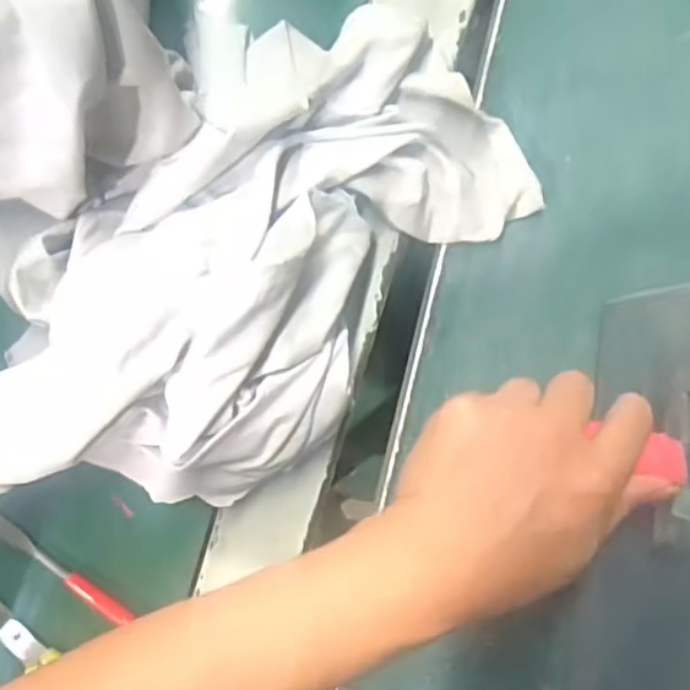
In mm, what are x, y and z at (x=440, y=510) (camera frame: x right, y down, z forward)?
(33, 58, 260)

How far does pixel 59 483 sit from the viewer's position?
36.1 cm

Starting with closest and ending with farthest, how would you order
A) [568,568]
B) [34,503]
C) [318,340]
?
[568,568] → [318,340] → [34,503]

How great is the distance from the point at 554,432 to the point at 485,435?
2.6 centimetres

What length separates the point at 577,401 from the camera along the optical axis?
0.963ft

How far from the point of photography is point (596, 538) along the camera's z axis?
262 mm

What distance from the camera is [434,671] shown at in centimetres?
37.8

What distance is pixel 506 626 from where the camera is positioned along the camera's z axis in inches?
15.21

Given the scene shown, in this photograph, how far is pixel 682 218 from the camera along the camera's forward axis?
0.40m

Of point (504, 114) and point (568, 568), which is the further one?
point (504, 114)

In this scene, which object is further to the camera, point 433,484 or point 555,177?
point 555,177

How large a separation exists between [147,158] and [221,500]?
158 mm

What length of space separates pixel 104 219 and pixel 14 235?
0.208 ft

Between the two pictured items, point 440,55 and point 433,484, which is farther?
point 440,55

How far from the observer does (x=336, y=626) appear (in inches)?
9.41

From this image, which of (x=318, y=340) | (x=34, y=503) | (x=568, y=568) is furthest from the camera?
(x=34, y=503)

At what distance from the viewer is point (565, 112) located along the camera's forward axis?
1.288 feet

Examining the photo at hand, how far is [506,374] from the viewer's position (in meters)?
0.39

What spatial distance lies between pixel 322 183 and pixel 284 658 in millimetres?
200

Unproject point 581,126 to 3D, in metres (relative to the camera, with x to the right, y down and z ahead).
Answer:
(0.119, -0.109, 0.394)

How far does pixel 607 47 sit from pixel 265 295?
0.23 m

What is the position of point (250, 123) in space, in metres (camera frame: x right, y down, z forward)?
(-0.039, -0.090, 0.310)

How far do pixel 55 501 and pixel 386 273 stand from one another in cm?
19.9
